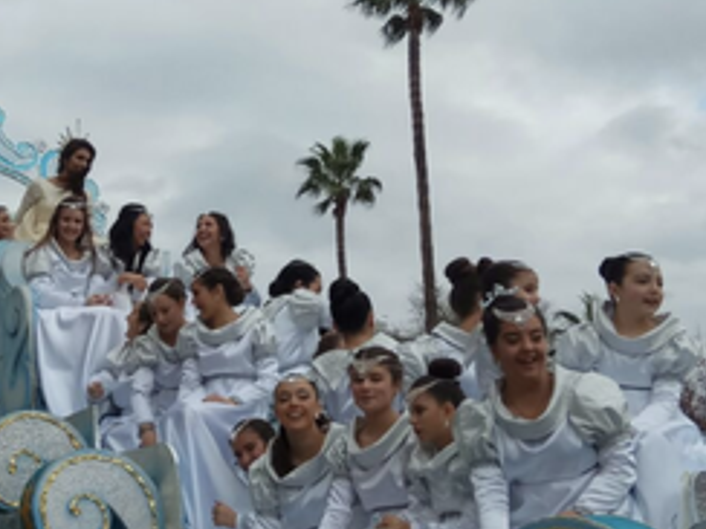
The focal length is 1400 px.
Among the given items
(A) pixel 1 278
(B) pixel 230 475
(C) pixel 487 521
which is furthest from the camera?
(A) pixel 1 278

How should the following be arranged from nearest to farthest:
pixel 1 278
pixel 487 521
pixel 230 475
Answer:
pixel 487 521 < pixel 230 475 < pixel 1 278

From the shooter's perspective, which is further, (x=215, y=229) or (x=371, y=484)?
(x=215, y=229)

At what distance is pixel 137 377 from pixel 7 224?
2101mm

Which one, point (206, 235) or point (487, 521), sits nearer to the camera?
point (487, 521)

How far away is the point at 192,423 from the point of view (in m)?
6.43

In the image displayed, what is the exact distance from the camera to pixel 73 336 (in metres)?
7.28

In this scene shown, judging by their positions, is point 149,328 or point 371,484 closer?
point 371,484

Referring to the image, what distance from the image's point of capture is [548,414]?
4.44m

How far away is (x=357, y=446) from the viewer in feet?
16.5

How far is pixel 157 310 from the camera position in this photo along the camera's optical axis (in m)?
6.85

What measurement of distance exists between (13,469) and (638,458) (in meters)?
2.33

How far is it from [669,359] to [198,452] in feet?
6.94

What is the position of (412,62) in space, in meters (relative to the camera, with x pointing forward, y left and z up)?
(25.54, -1.05, 3.65)

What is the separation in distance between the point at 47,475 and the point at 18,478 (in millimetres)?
586

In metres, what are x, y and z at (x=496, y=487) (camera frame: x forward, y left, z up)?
(4.45, -0.44, -0.69)

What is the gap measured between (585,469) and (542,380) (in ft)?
1.04

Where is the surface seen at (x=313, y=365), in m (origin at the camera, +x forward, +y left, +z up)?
(6.93, 0.20, -0.50)

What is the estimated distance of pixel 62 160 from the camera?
9038 millimetres

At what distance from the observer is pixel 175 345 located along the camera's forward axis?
685cm

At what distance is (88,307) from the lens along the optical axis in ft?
24.6

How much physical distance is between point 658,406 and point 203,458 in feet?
6.71

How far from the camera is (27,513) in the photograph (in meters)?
4.80
